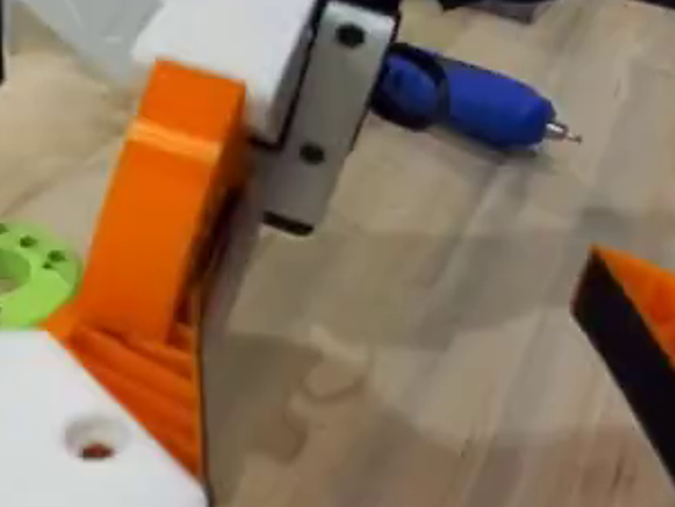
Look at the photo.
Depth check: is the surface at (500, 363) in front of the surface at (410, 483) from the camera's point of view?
no
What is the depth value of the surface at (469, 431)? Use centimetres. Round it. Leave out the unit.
39
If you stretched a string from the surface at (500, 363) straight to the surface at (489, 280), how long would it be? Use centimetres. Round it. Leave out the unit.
7
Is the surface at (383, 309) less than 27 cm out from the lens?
no
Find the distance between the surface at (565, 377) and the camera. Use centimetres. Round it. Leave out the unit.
43
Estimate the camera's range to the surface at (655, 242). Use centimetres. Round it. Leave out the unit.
54
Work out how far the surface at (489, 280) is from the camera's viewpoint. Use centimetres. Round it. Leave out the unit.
48
